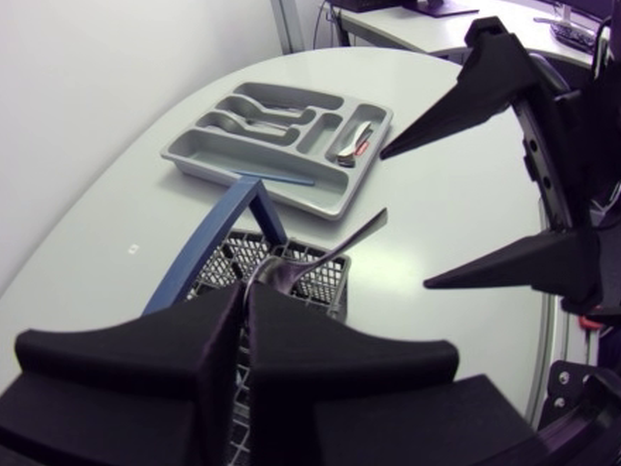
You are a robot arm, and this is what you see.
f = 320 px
Is the surface at [343, 124] more remote from the camera than the surface at [395, 232]?
A: No
B: Yes
Answer:
B: Yes
Looking at this photo, would you say the surface at [318, 72] is nearer to the camera than the surface at [23, 324]?
A: No
B: Yes
Answer:
A: No
Is the surface at [328, 61] nearer the camera than the surface at [51, 253], or is it the reverse?
A: the surface at [51, 253]
B: the surface at [328, 61]
Answer:
A: the surface at [51, 253]
